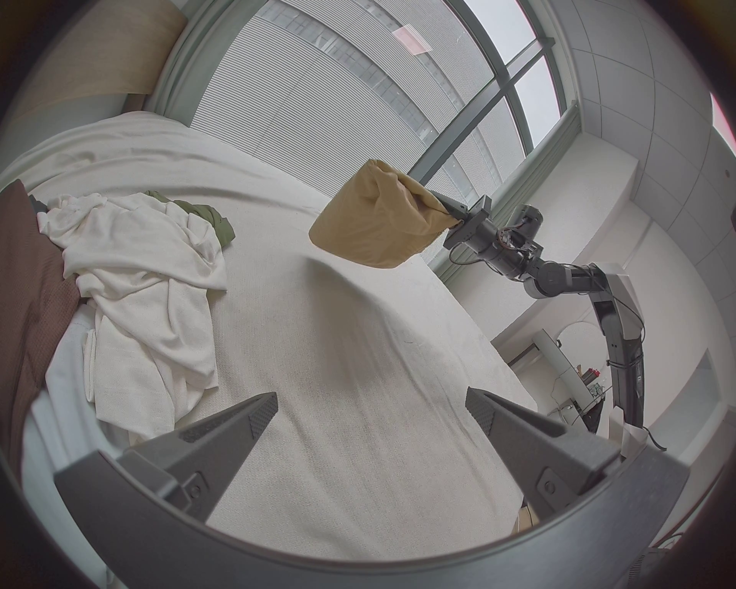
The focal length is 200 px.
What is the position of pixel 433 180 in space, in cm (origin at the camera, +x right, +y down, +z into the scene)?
(48.4, -83.1, 128.6)

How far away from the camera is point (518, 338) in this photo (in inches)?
79.12

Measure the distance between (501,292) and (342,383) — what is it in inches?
79.33

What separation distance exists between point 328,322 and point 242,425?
24.7cm

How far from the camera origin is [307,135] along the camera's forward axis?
87.5cm

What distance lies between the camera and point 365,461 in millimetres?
176

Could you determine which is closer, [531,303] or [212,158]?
[212,158]

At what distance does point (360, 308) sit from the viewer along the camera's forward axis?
0.394 meters

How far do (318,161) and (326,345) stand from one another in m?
1.143

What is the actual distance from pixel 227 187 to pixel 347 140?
3.031 feet

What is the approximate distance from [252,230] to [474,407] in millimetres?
411

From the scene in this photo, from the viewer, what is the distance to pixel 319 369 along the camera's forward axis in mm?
233

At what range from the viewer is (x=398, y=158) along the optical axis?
118.1 centimetres

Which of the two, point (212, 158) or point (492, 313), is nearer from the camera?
point (212, 158)

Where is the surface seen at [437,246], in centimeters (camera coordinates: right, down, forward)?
(64.8, -44.6, 175.8)

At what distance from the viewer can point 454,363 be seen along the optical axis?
0.478 meters

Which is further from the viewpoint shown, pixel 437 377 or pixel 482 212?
pixel 437 377

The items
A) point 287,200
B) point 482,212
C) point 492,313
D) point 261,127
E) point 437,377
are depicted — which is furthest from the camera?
point 492,313

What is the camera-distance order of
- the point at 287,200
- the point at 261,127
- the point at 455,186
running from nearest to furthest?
the point at 287,200 < the point at 261,127 < the point at 455,186

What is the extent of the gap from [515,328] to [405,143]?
2093 mm

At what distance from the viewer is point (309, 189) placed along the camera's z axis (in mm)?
913

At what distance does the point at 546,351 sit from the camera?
62.69 inches

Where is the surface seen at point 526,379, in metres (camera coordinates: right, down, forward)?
(1.964, 1.042, 1.931)
